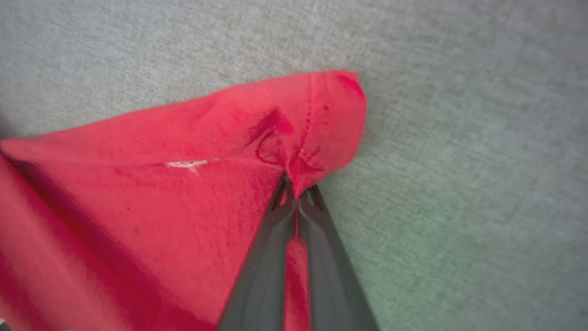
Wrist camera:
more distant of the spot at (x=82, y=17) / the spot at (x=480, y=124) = The spot at (x=82, y=17).
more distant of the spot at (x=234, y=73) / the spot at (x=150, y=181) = The spot at (x=150, y=181).
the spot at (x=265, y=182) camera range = 3.8 in.
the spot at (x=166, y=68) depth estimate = 3.6 in.
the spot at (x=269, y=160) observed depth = 3.6 in.
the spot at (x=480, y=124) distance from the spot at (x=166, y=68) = 4.7 in.
